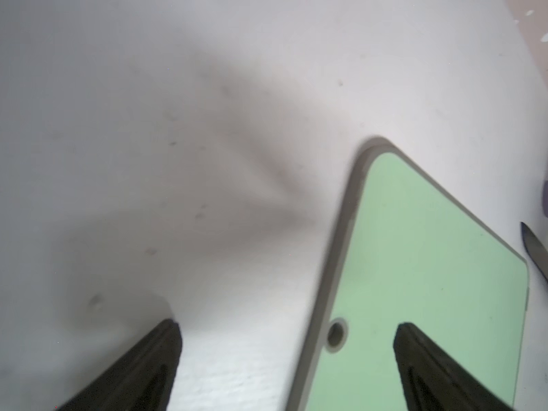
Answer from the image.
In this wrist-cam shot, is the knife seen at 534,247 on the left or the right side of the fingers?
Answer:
right
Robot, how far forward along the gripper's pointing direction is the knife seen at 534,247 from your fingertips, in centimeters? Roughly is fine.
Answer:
19 centimeters
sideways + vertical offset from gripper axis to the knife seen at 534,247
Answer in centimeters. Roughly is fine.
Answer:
34 centimeters to the right, 11 centimeters down
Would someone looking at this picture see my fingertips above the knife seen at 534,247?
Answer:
no
